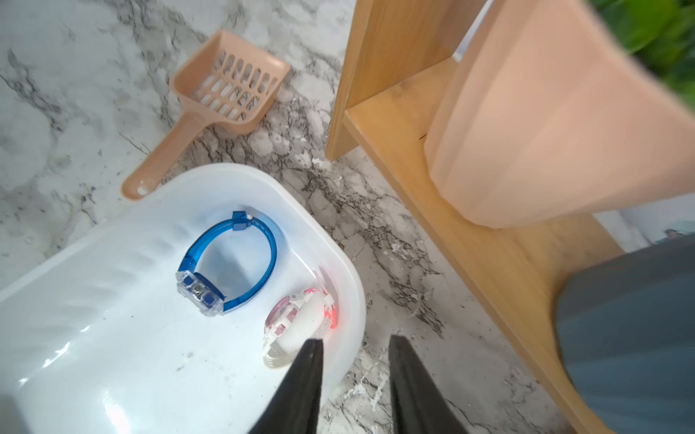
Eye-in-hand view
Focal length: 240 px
(1) What depth does the camera see the spot at pixel x=322, y=261 at?
Solution: 18.9 centimeters
(2) Any idea how far the spot at pixel x=410, y=157 is from the spot at pixel x=588, y=319?
Solution: 15.7 centimeters
(3) Quick one: depth of the spot at pixel x=410, y=157?
Solution: 19.9 centimeters
(4) i need the depth for the spot at pixel x=80, y=370
Solution: 16.7 centimeters
(5) Who's closer to the camera, the spot at pixel x=298, y=271 or the spot at pixel x=508, y=37?
Solution: the spot at pixel x=508, y=37
(6) If I'm looking through this camera, how far away is the spot at pixel x=573, y=296?
Solution: 17.4 centimeters
(7) What's the camera depth reading for the spot at pixel x=588, y=319?
Solution: 16.0 centimeters
